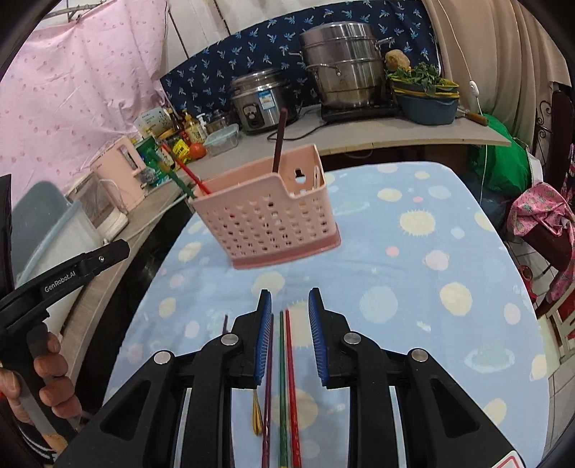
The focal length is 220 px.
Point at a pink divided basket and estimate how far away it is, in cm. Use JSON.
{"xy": [264, 216], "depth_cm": 29.3}
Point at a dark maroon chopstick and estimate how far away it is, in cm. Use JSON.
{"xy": [284, 111], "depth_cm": 19.9}
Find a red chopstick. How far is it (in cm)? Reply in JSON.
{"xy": [288, 335], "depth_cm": 25.7}
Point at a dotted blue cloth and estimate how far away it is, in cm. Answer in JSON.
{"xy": [420, 272], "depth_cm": 25.4}
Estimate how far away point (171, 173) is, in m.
0.23
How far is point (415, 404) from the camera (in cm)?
4.7
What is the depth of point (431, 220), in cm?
30.8
